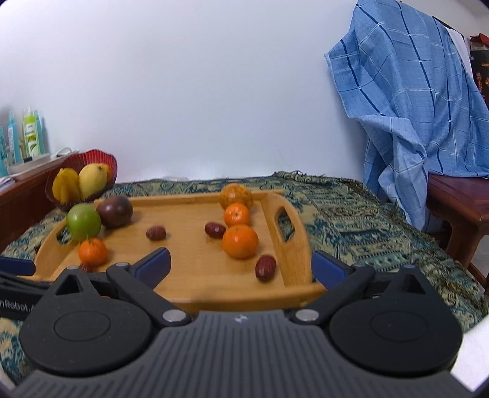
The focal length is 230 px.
Q1. Is the breadth of the tangerine at (240,239) smaller than 73 millimetres? Write 1 for yes and 0 for no.
A1. 1

Q2. How much distance separates the camera from the wooden tray at (204,278) (mm)? Roughly is fine. Spell it out.
A2. two hundred twenty-nine millimetres

Q3. From this vantage point, how far off is the red bowl at (77,160) (mm)? Roughly is fine. Spell it out.
A3. five hundred forty-four millimetres

